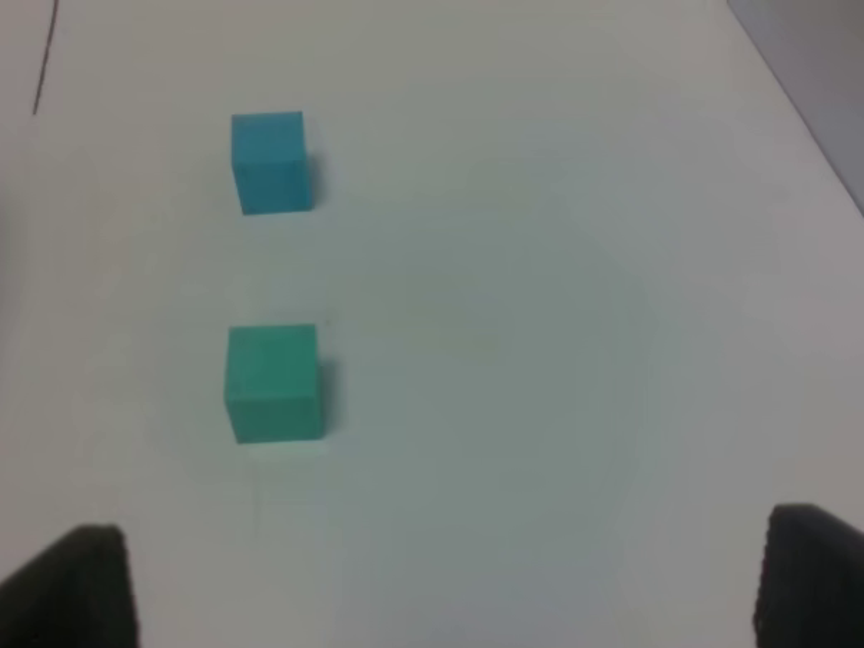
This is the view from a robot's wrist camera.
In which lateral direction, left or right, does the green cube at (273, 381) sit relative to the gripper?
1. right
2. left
2
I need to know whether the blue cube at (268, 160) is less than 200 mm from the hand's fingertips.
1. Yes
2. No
2
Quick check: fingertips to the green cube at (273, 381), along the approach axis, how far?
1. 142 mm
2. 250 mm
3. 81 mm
2
